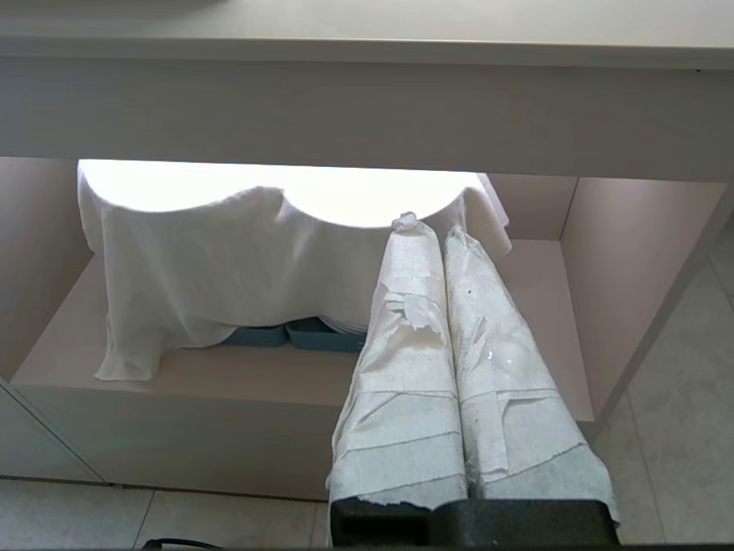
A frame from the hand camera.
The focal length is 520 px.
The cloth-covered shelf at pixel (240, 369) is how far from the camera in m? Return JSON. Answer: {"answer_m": 0.766}
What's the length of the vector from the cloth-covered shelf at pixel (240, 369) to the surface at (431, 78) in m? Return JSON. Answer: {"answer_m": 0.541}
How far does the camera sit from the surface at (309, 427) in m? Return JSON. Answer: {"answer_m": 0.784}
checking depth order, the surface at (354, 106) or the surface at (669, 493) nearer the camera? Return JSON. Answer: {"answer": "surface at (354, 106)"}
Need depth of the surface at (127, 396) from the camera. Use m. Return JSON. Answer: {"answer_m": 0.763}
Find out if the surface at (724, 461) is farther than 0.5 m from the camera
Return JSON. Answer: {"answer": true}
